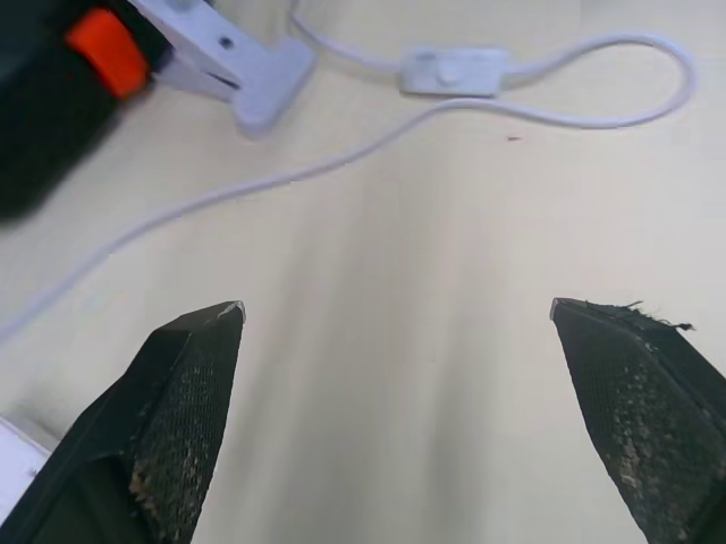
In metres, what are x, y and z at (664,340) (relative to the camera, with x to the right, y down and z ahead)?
(0.048, 0.011, 0.071)

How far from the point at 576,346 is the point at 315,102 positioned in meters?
0.29

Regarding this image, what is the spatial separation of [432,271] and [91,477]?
8.20 inches

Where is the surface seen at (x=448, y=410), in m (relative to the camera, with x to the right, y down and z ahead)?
(0.040, 0.064, 0.209)

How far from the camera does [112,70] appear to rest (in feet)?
1.06

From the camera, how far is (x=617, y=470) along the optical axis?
0.255 ft

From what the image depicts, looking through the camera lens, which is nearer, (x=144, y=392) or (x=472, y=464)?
(x=144, y=392)

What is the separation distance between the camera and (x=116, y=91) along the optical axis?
0.34 m

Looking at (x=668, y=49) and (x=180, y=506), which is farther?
(x=668, y=49)

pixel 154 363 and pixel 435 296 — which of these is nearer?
pixel 154 363

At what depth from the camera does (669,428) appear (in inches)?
2.55

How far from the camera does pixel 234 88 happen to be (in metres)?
0.33

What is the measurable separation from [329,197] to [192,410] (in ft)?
0.73

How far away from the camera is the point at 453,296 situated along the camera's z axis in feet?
0.79

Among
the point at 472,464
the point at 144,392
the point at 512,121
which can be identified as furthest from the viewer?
the point at 512,121

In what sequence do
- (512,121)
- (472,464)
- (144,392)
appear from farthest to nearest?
(512,121) → (472,464) → (144,392)

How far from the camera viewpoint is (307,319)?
24.5cm

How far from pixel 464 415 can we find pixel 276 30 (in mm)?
338

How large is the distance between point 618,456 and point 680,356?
0.02 metres

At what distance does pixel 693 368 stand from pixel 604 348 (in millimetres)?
16

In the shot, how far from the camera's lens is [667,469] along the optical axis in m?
0.07

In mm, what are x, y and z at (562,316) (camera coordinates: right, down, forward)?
(43, 9, 97)

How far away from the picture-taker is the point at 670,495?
0.07 m
